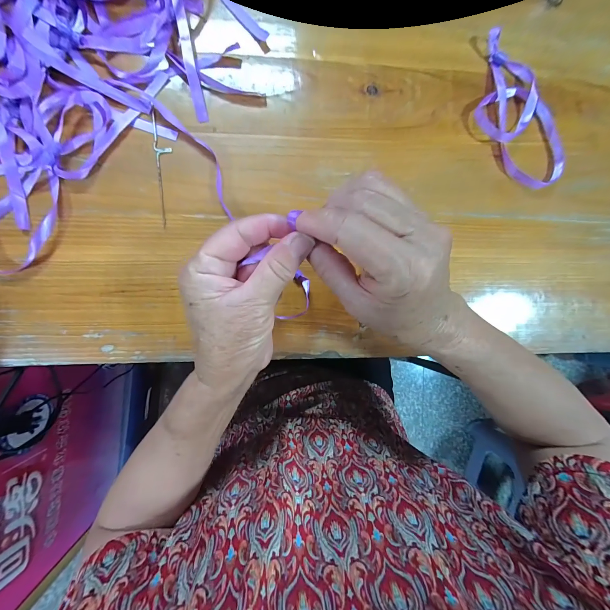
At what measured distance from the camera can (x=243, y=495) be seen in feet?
0.770

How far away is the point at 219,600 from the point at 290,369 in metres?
0.292

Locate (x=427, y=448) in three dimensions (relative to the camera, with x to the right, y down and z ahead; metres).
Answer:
(0.470, 0.551, 1.049)

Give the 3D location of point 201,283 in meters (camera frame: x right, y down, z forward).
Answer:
(-0.064, -0.013, 0.169)

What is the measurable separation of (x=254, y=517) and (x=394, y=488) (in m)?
0.123

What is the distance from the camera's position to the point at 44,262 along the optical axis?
0.253 m

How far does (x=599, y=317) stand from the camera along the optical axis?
30.2cm

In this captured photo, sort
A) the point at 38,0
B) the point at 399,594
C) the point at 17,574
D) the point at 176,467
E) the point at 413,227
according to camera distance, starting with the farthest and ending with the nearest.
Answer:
the point at 17,574, the point at 38,0, the point at 176,467, the point at 399,594, the point at 413,227

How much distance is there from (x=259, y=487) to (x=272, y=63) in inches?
16.09

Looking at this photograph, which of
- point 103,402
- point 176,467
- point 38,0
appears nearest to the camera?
point 176,467

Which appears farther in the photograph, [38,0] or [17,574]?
[17,574]

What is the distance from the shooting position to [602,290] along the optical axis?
11.85 inches

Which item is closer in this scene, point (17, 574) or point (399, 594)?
point (399, 594)

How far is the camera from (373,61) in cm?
28.7

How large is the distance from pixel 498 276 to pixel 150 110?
39.1 cm

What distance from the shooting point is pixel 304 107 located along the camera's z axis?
278 millimetres

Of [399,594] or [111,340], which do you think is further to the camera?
[111,340]

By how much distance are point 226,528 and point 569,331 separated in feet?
1.295

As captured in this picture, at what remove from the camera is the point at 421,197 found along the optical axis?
0.932 ft

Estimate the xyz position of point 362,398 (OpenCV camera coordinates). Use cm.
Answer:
(8.3, 13.5, 39.4)

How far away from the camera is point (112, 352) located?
10.31 inches

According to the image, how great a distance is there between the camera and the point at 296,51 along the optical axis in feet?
0.915

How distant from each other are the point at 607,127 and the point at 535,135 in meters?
0.093
